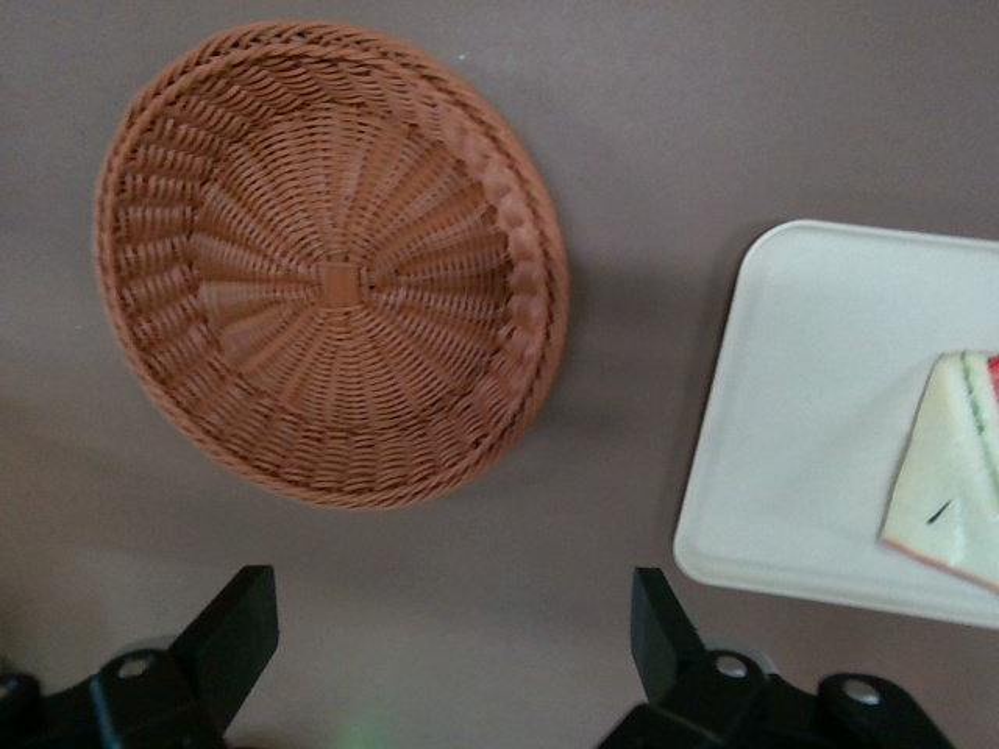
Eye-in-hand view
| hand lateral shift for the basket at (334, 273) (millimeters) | left by 97 |
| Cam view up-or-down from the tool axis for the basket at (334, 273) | up |
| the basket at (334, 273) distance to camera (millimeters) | 397 |
